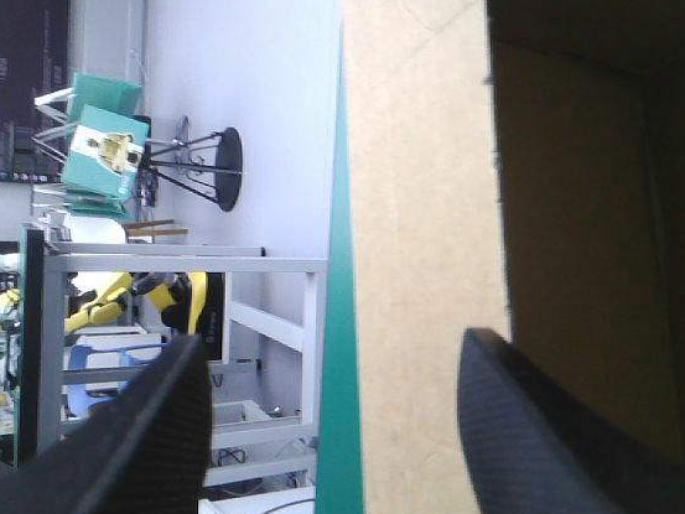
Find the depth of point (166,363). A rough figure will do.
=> The distance from the camera to point (166,363) is 102mm.
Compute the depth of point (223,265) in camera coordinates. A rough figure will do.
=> The camera depth at point (223,265) is 2265mm.
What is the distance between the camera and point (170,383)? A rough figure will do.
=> The camera sees point (170,383) at a depth of 96mm.
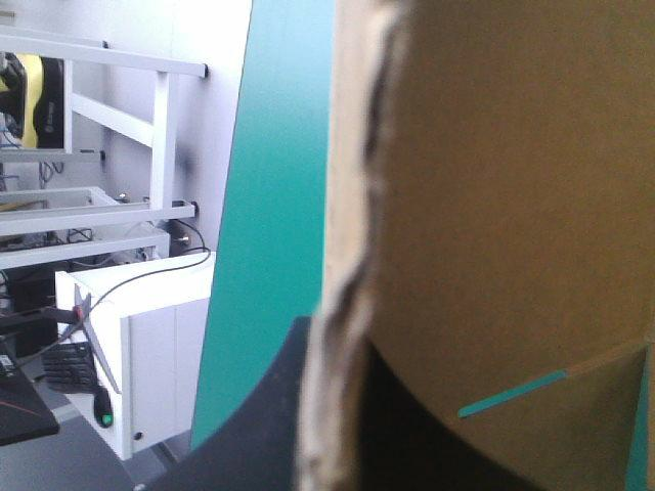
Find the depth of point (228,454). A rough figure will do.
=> The distance from the camera to point (228,454) is 66mm.
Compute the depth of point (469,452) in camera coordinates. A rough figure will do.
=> The camera depth at point (469,452) is 65mm.
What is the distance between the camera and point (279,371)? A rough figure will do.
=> The camera sees point (279,371) at a depth of 91mm.
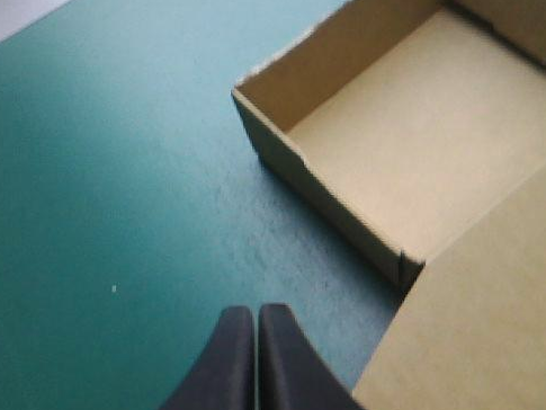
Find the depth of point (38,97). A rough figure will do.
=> The distance from the camera to point (38,97) is 494mm.
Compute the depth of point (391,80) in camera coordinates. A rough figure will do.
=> The camera depth at point (391,80) is 442mm.
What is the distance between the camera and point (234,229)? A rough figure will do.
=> The camera sees point (234,229) at a depth of 417mm.
